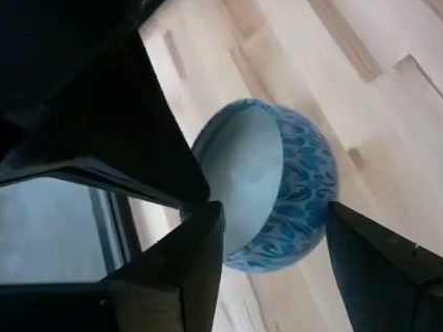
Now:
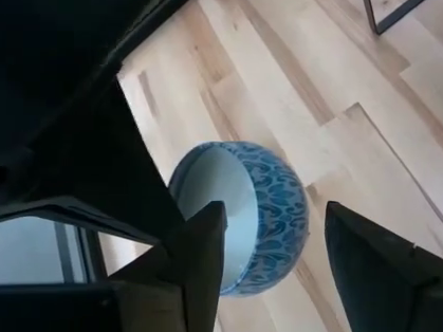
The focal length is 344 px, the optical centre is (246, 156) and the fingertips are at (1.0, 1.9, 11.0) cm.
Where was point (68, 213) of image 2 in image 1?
[88, 175]
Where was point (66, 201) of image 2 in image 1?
[86, 162]
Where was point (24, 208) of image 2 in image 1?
[43, 170]
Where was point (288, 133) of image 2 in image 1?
[328, 91]
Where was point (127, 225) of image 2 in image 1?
[150, 188]
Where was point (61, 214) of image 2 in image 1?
[82, 176]
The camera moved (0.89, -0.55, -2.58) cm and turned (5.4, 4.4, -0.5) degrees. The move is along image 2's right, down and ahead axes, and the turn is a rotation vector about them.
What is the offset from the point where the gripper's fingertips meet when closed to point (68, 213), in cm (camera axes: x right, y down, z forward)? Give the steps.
In image 1: (88, 175)
Lens distortion: small
With the camera's turn undone = (88, 175) rotated by (-5.4, -4.4, 0.5) degrees = (53, 208)
Disparity in x = 53 − 68 = -15 px
Pixels from centre = 53 − 246 = -193 px
Depth = (focal length × move right − pixels from centre × move ahead) ÷ disparity = (344 × 0.89 − (-193) × (-2.58)) ÷ (-15) = (306.16 − 497.94) ÷ (-15) = -191.78 ÷ (-15) = 12.8 cm
Right of the camera = (x − centre x) × depth ÷ focal length = (68 − 246) × 12.8 ÷ 344 = -6.6 cm
Down from the camera = (y − centre y) × depth ÷ focal length = (213 − 156) × 12.8 ÷ 344 = 2.1 cm
Offset = (right, down, depth) − fingertips = (-6.6, 2.1, 12.8) − (1.0, 1.9, 11.0) = (-7.6, 0.2, 1.8) cm
Between the fingers? no
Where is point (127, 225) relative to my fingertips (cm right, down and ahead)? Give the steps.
In image 1: (150, 188)
Lens distortion: small
With the camera's turn undone = (150, 188) rotated by (-5.4, -4.4, 0.5) degrees = (119, 221)
Disparity in x = 119 − 127 = -8 px, too small to triangulate
Depth by eye ≈ 12.7 cm
Right of the camera = (x − centre x) × depth ÷ focal length = (127 − 246) × 12.7 ÷ 344 = -4.4 cm
Down from the camera = (y − centre y) × depth ÷ focal length = (225 − 156) × 12.7 ÷ 344 = 2.5 cm
Offset = (right, down, depth) − fingertips = (-4.4, 2.5, 12.7) − (1.0, 1.9, 11.0) = (-5.4, 0.6, 1.7) cm
Between the fingers? no
